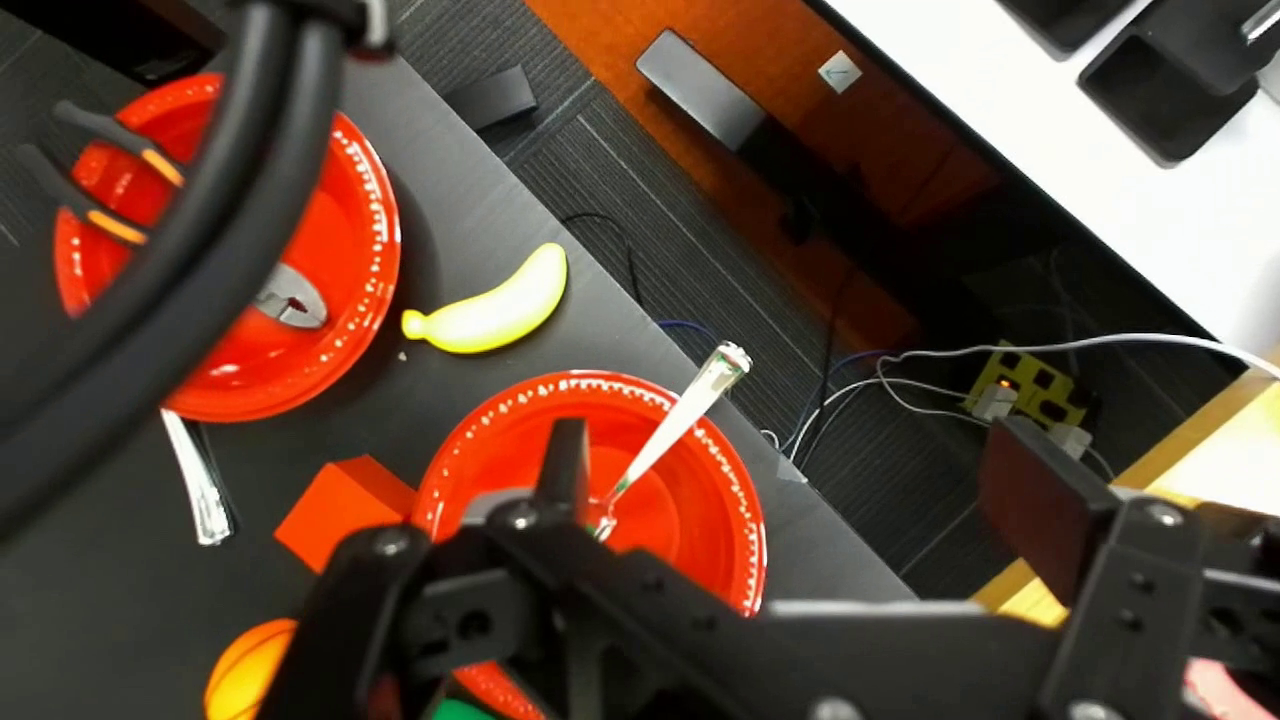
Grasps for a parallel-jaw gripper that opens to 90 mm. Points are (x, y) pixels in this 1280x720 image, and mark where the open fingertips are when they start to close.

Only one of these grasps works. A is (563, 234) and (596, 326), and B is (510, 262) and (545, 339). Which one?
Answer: B

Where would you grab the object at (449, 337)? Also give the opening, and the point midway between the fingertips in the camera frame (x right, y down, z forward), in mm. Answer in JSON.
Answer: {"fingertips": [[487, 284], [517, 354]], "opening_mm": 43, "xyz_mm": [-80, -24, 413]}

